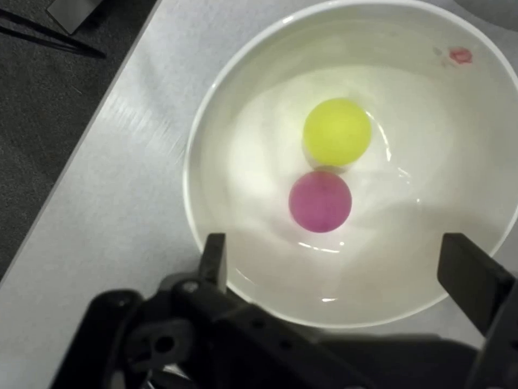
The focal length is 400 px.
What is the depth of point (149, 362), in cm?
11.2
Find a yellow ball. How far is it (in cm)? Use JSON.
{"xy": [336, 132], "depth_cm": 22.3}
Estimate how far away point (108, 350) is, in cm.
9.0
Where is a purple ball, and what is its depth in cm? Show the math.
Pixel: (321, 202)
Edge pixels: (289, 196), (350, 208)
Span in the image = sqrt((350 - 289)^2 + (208 - 196)^2) = 62 px
Actual span ≈ 3.9 cm
Depth = focal length * actual span / span in the image = 400 * 3.9 / 62 = 25.2 cm
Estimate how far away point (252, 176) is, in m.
0.257
